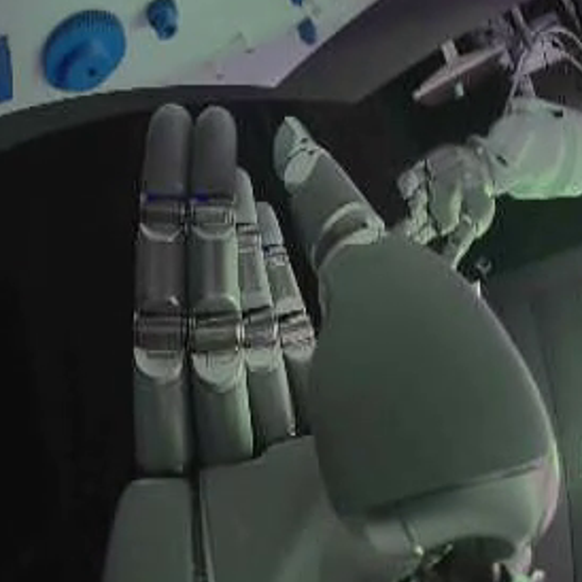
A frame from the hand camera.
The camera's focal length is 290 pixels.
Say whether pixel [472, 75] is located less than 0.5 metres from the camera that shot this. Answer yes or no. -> No
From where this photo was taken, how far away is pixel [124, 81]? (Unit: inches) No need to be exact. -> Roughly 8 inches
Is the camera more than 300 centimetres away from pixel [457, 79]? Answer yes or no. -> No
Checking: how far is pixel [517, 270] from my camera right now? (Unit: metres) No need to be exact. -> Roughly 2.28 metres
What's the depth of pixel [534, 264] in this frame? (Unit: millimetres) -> Roughly 2118 millimetres
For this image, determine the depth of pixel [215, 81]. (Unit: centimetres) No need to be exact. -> Roughly 31 centimetres
